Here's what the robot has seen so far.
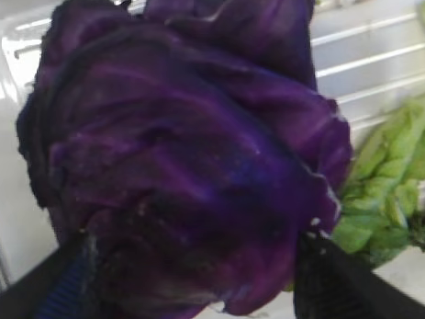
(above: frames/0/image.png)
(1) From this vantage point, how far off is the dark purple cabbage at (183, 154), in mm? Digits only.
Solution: 128
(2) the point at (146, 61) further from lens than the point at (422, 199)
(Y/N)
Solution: N
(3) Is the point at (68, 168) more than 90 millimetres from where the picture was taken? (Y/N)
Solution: Y
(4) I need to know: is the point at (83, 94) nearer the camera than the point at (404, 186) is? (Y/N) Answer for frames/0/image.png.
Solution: Y
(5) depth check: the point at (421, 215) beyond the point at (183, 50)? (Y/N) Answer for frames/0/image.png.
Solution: Y
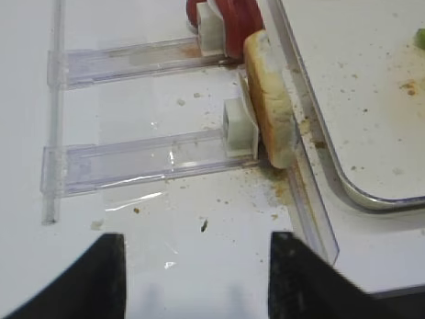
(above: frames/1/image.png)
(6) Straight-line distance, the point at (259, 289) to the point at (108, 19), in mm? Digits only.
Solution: 280
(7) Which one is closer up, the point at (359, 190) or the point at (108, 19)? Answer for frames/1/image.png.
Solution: point at (359, 190)
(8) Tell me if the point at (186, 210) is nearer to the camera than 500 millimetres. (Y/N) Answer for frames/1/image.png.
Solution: Y
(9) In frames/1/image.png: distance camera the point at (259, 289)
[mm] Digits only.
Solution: 276
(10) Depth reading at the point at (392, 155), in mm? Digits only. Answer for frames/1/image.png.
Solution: 325
